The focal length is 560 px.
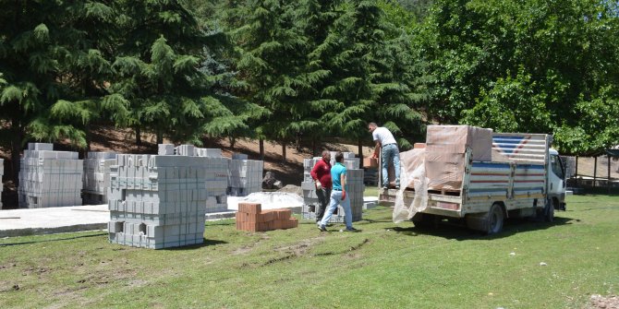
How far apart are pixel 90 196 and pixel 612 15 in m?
30.7

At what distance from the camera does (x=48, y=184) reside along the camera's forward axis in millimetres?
16109

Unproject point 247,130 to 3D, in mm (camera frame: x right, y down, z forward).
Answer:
(-2798, -1078, 24984)

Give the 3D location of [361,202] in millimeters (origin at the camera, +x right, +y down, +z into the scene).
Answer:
(1466, 1350, 15641)

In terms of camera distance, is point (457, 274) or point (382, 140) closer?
point (457, 274)

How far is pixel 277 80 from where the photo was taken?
30.0 metres

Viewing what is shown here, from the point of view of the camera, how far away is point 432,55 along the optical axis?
37.6m

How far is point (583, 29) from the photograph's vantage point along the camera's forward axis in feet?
103

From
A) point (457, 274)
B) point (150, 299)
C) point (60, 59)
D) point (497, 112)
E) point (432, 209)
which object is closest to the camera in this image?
point (150, 299)

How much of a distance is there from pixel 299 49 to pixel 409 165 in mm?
19816

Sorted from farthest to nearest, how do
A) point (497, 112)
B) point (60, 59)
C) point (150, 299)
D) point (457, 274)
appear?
1. point (497, 112)
2. point (60, 59)
3. point (457, 274)
4. point (150, 299)

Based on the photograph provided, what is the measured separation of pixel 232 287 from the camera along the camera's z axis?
7.68m

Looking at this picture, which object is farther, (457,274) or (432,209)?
(432,209)

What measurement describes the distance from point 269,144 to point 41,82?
2171 cm

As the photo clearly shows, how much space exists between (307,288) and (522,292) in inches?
116

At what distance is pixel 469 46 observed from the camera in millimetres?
34125

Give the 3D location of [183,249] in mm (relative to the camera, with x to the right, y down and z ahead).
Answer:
(-2412, 1820, 10648)

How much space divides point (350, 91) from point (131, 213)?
22.6 metres

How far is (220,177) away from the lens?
53.9 ft

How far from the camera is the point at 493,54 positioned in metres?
34.1

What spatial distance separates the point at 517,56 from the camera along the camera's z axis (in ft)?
110

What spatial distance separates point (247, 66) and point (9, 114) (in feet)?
41.1

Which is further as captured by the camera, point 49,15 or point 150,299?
point 49,15
